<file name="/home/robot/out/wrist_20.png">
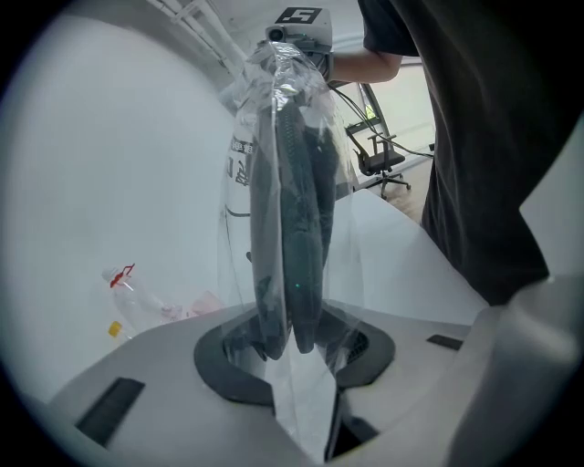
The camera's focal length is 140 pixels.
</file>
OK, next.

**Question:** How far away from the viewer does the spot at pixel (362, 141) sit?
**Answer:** The depth is 194.2 centimeters.

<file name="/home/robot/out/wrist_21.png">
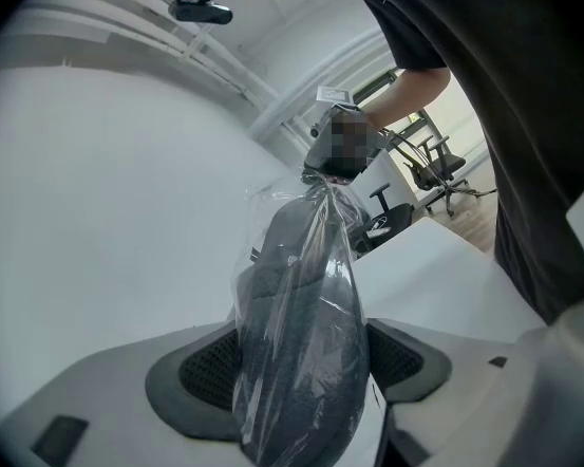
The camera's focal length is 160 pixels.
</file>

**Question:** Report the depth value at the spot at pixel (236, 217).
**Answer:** Depth: 66.4 centimeters.

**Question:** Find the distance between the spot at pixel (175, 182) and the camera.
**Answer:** Somewhere near 50.5 centimeters.

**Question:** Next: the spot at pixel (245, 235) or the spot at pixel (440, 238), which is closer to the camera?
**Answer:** The spot at pixel (440, 238), it seems.

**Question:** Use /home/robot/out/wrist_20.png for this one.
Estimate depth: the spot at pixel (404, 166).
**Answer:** I'd estimate 189.4 centimeters.

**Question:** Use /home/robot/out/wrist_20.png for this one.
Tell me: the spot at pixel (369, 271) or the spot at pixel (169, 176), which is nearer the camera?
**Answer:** The nearer one is the spot at pixel (369, 271).

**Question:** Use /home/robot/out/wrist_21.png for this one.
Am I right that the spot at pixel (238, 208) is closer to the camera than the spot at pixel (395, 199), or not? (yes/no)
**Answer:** Yes.

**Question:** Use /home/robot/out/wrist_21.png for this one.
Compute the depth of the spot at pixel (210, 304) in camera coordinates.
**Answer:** It's about 36.4 centimeters away.

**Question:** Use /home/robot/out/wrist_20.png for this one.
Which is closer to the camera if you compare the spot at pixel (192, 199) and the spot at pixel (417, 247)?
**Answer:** The spot at pixel (417, 247).

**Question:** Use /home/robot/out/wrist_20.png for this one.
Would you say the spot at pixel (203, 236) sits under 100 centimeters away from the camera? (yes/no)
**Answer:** Yes.

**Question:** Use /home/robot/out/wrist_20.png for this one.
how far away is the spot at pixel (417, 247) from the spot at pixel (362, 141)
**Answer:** roughly 250.5 centimeters

